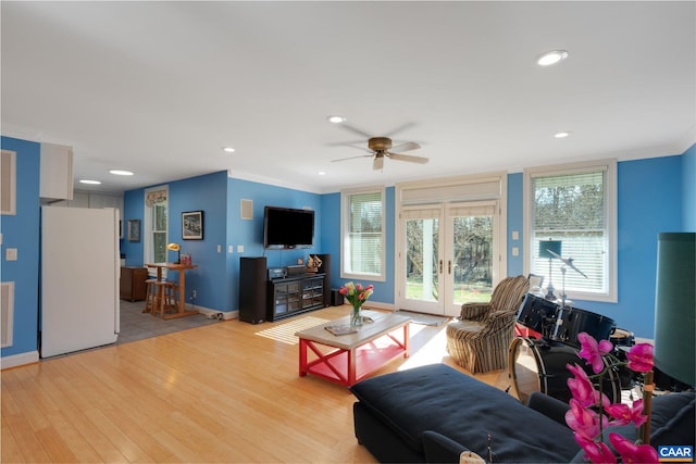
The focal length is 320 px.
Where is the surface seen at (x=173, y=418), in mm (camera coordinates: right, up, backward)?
(-1302, -1396, -2385)

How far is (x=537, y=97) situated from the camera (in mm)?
2494

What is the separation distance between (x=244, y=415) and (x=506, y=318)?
2.64 metres

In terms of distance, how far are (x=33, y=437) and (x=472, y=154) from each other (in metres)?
4.97

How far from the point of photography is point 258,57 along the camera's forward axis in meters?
1.94

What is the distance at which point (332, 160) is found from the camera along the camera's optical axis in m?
4.54

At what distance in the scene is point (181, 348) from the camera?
3.90 meters

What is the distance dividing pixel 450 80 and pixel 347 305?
5.00 m

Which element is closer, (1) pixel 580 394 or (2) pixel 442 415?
(1) pixel 580 394

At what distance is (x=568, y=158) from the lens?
14.3 ft

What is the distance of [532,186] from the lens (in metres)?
4.73

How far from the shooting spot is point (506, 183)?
493 cm

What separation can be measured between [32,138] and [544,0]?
4687 mm

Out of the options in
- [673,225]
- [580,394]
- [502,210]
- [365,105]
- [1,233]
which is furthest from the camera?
[502,210]

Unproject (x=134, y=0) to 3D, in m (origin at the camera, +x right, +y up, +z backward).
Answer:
(-1.00, 1.08, -1.49)

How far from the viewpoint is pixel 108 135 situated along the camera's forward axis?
3.44 m

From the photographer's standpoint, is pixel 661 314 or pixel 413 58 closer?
pixel 661 314

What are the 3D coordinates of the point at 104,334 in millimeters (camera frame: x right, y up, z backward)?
(-3030, -1274, -3984)

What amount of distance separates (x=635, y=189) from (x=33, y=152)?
708cm

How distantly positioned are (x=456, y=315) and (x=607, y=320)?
350 cm

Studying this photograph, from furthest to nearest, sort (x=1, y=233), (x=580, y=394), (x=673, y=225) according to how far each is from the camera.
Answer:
(x=673, y=225)
(x=1, y=233)
(x=580, y=394)

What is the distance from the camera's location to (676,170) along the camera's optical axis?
151 inches

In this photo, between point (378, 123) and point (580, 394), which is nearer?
point (580, 394)
